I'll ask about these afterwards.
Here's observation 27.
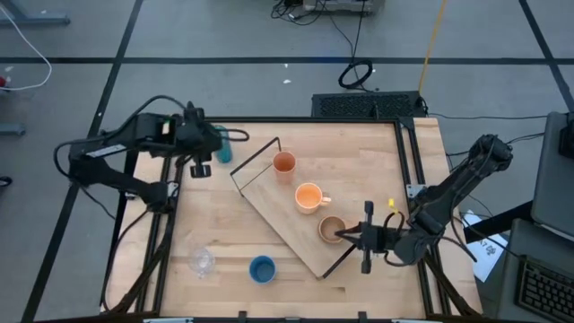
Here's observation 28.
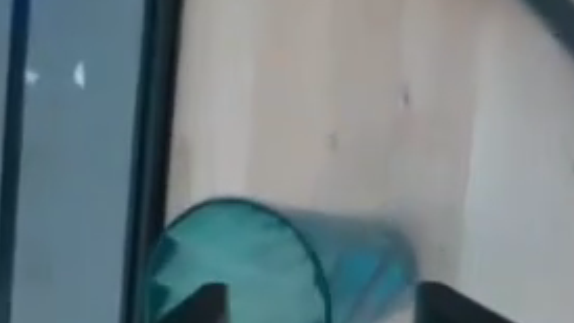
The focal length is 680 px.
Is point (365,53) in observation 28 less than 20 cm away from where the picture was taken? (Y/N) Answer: N
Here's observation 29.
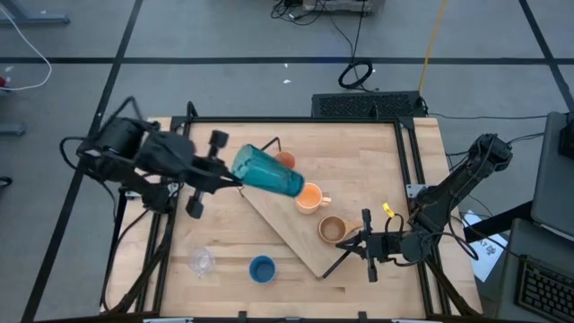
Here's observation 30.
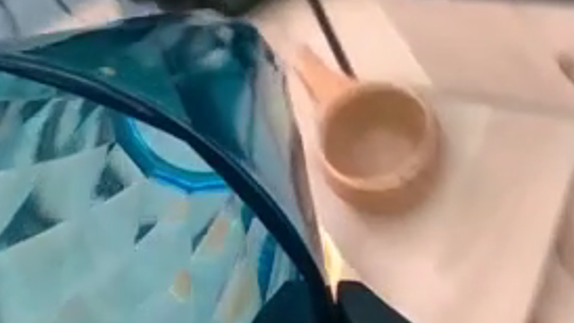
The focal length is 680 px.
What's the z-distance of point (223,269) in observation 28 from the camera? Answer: It's roughly 29.4 cm from the lens.
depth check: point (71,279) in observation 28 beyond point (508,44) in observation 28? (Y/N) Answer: Y
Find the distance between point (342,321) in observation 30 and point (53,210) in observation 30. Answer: It comes to 9.6 cm.
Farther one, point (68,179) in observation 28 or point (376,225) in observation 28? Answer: Point (68,179) in observation 28, by depth.
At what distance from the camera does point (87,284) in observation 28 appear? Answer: The camera is 159.1 cm from point (87,284) in observation 28.
